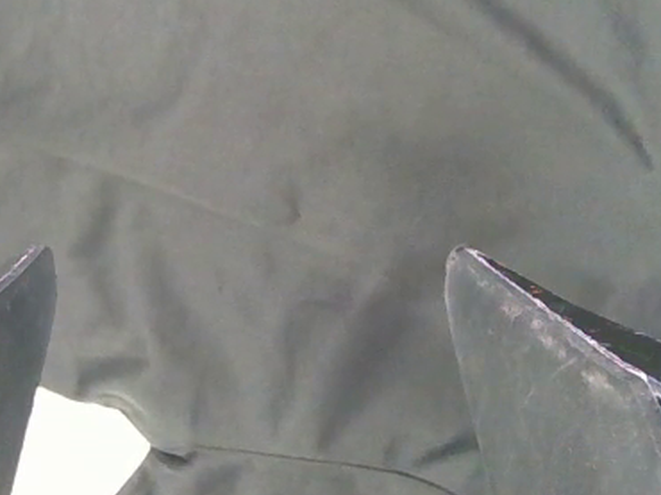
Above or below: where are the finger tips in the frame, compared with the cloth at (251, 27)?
below

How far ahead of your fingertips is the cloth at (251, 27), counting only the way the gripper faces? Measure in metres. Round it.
0.11 m

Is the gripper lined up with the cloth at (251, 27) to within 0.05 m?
yep

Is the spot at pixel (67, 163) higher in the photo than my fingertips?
yep

